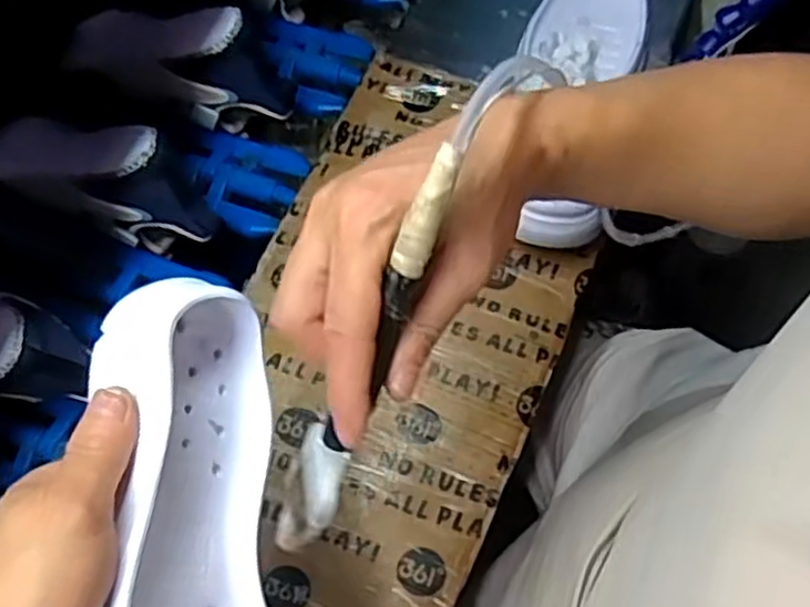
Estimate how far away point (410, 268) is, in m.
0.31
